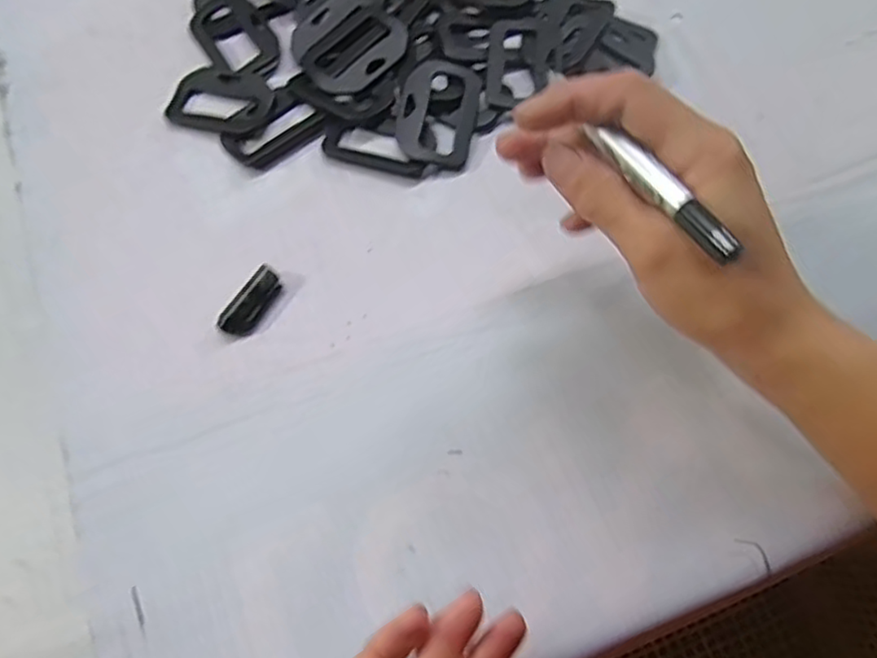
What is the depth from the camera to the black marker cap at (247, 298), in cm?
32.8
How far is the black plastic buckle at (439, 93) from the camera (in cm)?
35.8
